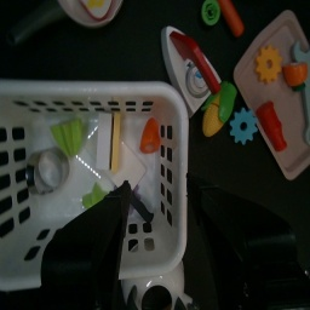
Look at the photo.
the point at (292,242) camera range:
2.8 in.
the point at (131,179) z-depth:
13.6 in.
the point at (250,240) depth:
2.8 in.
